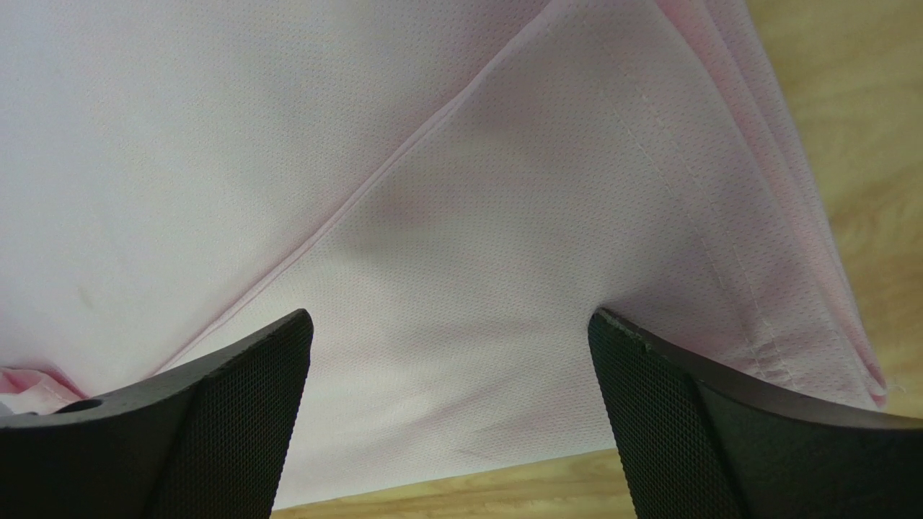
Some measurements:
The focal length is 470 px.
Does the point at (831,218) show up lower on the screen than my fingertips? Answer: No
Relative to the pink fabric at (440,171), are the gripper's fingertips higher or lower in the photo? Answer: Lower
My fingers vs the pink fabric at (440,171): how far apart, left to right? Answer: Left 0.4 centimeters
